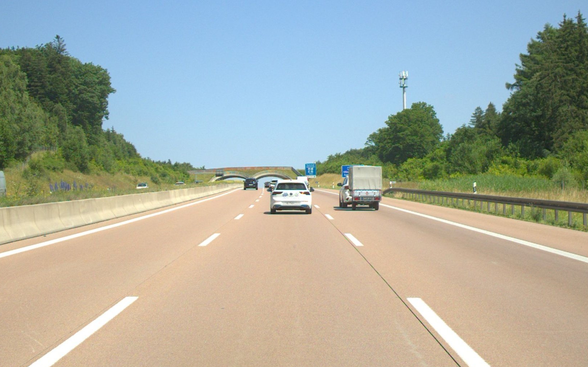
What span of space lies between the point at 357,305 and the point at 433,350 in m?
3.87

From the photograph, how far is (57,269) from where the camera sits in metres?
20.1

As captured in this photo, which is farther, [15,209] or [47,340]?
[15,209]

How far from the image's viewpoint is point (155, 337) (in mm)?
11709

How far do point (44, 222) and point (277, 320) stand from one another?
20.3 meters

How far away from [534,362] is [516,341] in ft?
4.26

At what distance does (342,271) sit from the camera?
1957cm

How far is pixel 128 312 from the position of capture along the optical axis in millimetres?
13841

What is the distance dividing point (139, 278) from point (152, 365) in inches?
334

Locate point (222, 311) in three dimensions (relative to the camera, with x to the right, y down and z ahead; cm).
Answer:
(-80, 144, 1393)

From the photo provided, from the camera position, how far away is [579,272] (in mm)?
19353

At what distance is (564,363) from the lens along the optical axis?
1010 cm

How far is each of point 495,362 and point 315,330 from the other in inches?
102

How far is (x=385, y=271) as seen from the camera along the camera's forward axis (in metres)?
19.6

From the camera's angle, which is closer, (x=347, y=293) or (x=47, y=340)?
(x=47, y=340)

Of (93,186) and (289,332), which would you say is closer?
(289,332)

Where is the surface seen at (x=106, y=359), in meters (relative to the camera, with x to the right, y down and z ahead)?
(-1.57, 1.46, 10.38)

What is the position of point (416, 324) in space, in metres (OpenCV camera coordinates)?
(1.26, 1.44, 12.70)

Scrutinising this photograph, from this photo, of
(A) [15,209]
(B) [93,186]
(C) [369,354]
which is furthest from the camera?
(B) [93,186]

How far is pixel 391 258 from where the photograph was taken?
2263 centimetres

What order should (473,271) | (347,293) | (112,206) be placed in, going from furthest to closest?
(112,206) → (473,271) → (347,293)

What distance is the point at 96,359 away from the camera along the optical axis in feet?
33.9

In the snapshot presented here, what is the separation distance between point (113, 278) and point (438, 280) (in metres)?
4.84
